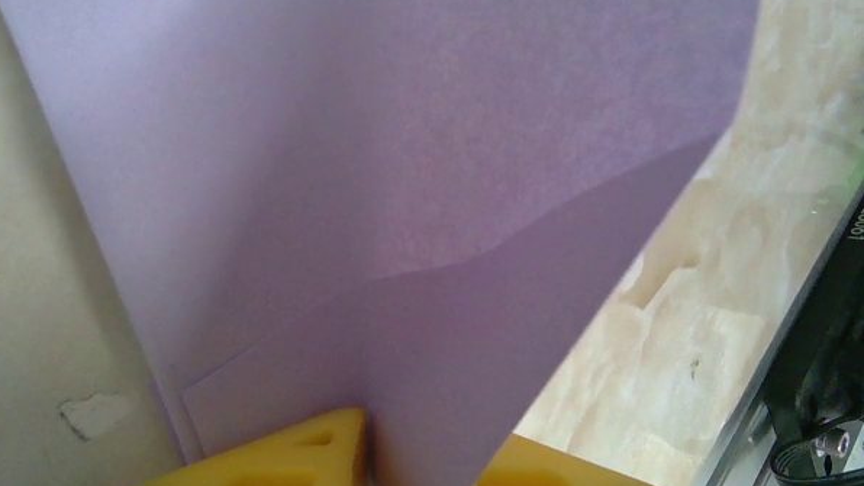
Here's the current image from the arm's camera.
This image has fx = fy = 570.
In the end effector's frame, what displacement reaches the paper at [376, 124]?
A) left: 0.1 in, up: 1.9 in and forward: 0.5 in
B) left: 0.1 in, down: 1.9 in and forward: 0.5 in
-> A
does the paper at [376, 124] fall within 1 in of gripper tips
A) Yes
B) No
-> B
